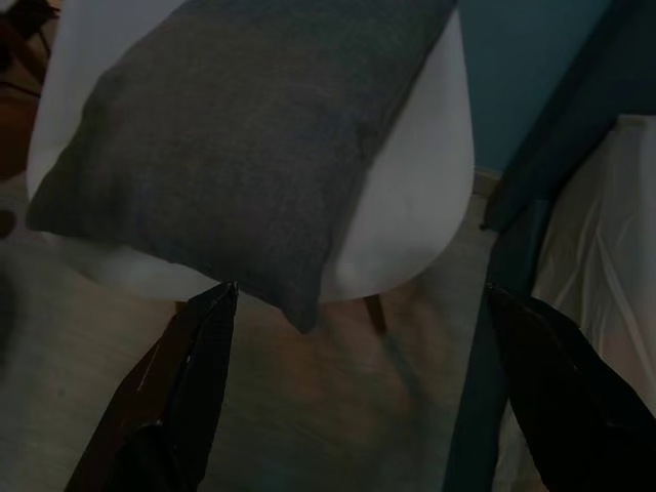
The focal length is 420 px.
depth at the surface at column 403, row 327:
80.7 cm.
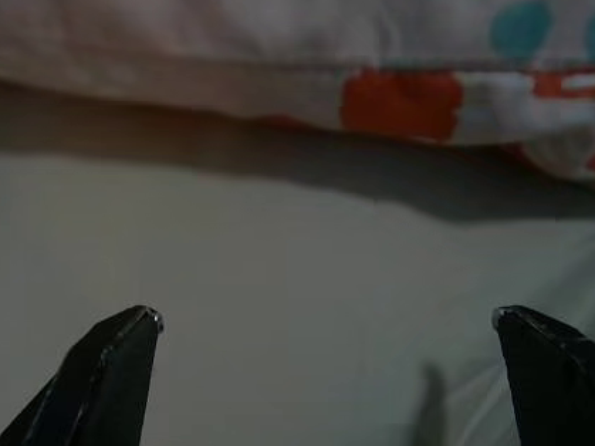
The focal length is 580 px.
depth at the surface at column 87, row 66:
14.8 cm.
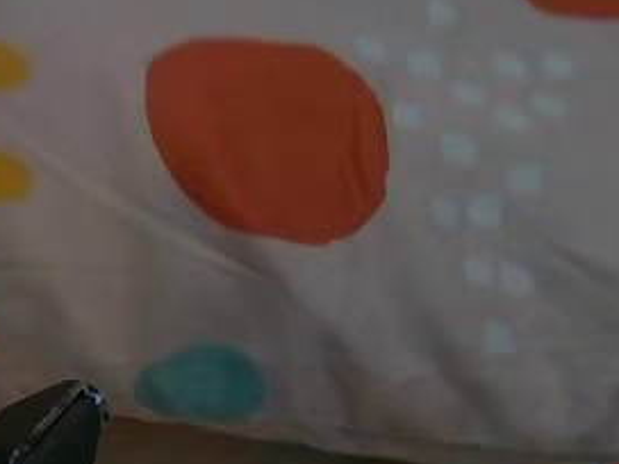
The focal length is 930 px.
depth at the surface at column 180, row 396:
22.6 cm.
